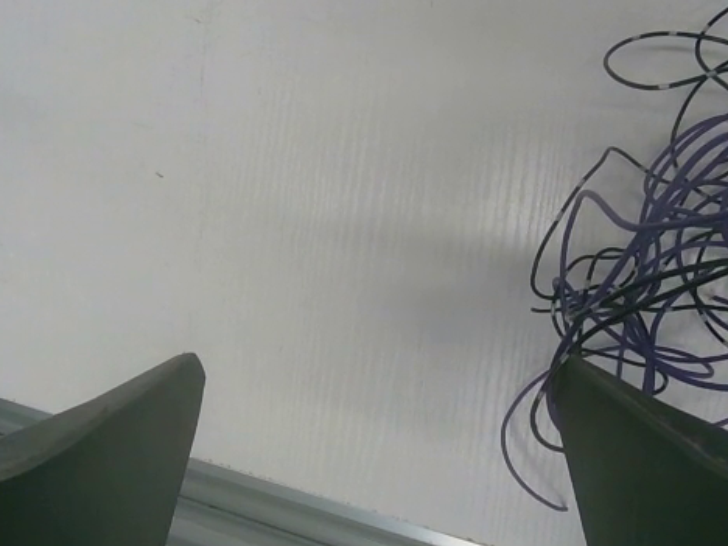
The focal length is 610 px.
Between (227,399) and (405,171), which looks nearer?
(405,171)

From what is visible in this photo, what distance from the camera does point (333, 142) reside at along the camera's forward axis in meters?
0.290

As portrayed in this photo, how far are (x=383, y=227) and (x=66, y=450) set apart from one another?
209 millimetres

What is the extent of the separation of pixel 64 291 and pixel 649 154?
0.314m

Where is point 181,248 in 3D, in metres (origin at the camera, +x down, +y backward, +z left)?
(-0.014, -0.323, 0.096)

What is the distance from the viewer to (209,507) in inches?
13.02

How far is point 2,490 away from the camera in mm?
73

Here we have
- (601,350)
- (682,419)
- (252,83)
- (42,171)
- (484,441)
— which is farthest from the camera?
(42,171)

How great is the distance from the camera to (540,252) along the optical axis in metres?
0.261

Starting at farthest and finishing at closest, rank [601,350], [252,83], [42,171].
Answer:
[42,171] → [252,83] → [601,350]

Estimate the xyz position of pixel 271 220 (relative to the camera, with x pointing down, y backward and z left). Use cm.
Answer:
(-2.7, -30.4, 4.5)

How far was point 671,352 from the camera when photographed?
0.241 m

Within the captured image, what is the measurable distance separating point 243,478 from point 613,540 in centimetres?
24.7

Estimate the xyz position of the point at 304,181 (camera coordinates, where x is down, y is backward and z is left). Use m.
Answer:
(-0.045, -0.296, 0.029)

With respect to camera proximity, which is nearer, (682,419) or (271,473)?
(682,419)

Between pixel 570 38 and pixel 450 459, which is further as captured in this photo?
pixel 450 459

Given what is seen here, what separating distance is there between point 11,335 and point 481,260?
11.41 inches

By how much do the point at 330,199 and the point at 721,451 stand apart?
22.6 cm

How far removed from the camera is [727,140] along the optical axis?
227mm

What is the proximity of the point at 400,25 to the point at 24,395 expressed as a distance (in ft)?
1.012

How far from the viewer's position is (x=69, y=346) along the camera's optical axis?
357mm

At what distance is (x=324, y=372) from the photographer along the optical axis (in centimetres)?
30.0

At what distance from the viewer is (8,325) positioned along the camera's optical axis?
14.71 inches
